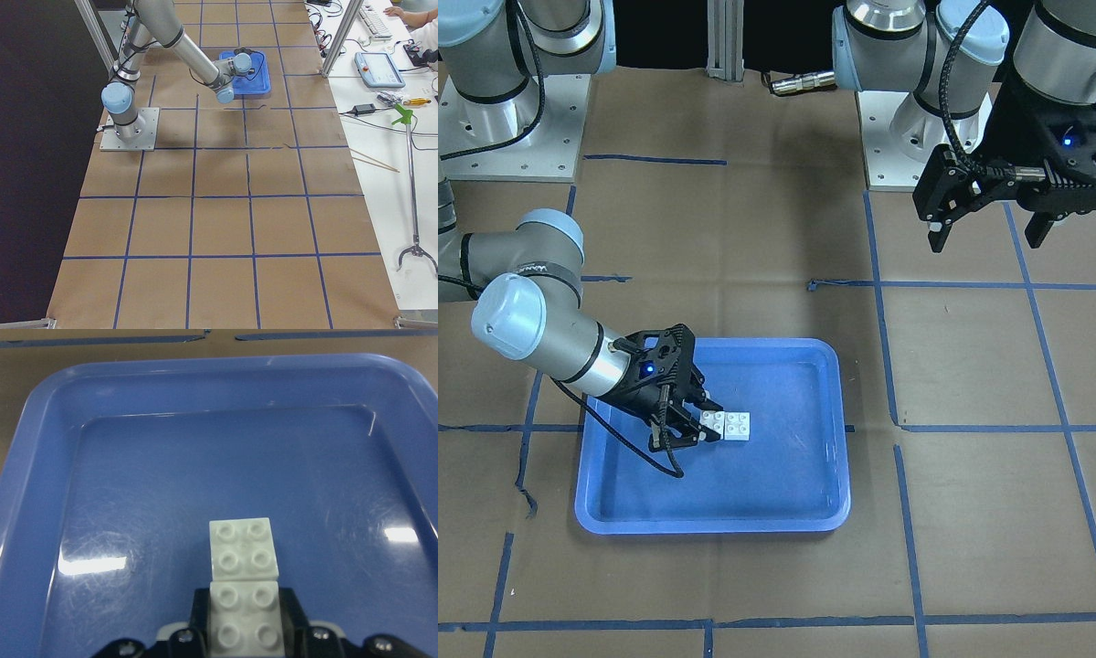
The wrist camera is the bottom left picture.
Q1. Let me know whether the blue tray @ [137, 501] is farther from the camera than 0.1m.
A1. Yes

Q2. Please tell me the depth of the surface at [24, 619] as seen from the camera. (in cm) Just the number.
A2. 15.4

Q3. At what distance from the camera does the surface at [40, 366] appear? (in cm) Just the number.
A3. 26.7

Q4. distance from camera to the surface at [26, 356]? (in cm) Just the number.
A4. 27.4

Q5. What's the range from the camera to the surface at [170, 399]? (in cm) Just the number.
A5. 22.9

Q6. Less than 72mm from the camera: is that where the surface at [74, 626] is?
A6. No

